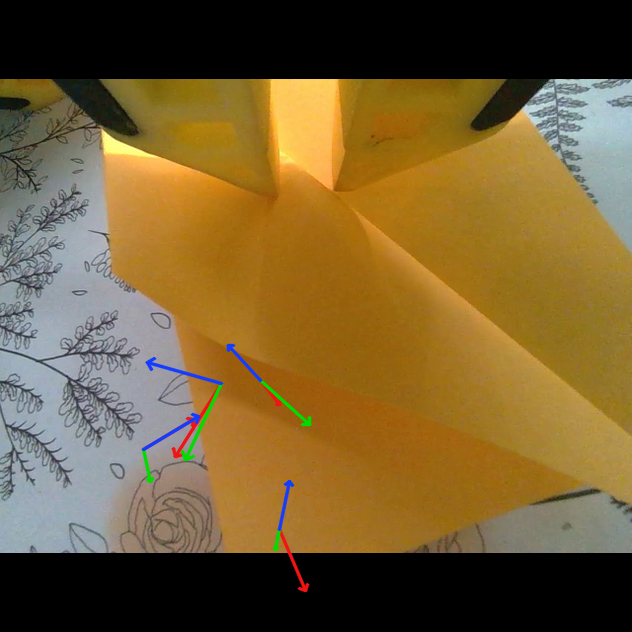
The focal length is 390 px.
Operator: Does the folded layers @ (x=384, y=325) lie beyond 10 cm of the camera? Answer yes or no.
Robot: No.
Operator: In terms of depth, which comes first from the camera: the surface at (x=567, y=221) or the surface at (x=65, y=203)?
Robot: surface at (x=567, y=221)
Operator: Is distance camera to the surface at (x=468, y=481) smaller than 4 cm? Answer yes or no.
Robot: No.
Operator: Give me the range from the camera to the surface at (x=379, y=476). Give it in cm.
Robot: 7.5
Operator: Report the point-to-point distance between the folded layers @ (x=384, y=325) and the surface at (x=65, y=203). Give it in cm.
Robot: 10.8
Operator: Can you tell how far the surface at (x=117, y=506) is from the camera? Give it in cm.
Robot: 8.7
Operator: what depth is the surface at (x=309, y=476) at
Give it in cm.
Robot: 7.7
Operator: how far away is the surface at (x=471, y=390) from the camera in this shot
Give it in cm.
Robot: 7.4
